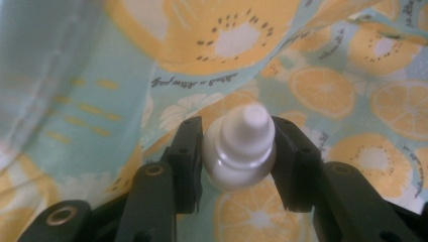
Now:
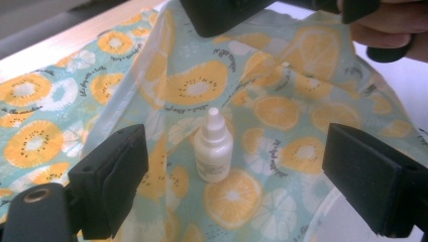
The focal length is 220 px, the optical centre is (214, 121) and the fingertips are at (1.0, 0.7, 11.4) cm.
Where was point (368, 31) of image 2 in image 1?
out of view
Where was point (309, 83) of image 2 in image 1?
[372, 50]
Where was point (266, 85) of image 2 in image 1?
[307, 50]
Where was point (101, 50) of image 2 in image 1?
out of view
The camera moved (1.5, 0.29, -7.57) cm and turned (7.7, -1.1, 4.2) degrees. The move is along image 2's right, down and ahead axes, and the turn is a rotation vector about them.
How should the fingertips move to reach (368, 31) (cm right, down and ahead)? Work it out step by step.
Same point in image 1: out of view, so can't triangulate
Depth ≈ 16.2 cm
Right of the camera ≈ 11.5 cm
Down from the camera ≈ -6.7 cm
Offset = (right, down, depth) − fingertips = (11.5, -6.7, 16.2) − (1.0, 0.7, 11.4) = (10.5, -7.4, 4.8) cm
Between the fingers? no
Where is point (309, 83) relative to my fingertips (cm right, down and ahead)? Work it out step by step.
Same point in image 1: (372, 50)
Lens distortion: small
With the camera's turn undone = (372, 50) rotated by (-7.7, 1.1, -4.2) degrees = (368, 70)
Parallax in x = 368 − 309 = 59 px
Pixels from centre = 368 − 214 = 154 px
Depth = (focal length × move right − pixels from centre × move ahead) ÷ parallax = (220 × 1.5 − 154 × (-7.57)) ÷ 59 = (330 − (-1165.78)) ÷ 59 = 1495.78 ÷ 59 = 25.4 cm
Right of the camera = (x − centre x) × depth ÷ focal length = (309 − 214) × 25.4 ÷ 220 = 11.0 cm
Down from the camera = (y − centre y) × depth ÷ focal length = (83 − 121) × 25.4 ÷ 220 = -4.4 cm
Offset = (right, down, depth) − fingertips = (11.0, -4.4, 25.4) − (1.0, 0.7, 11.4) = (10.0, -5.1, 14.0) cm
Between the fingers? no
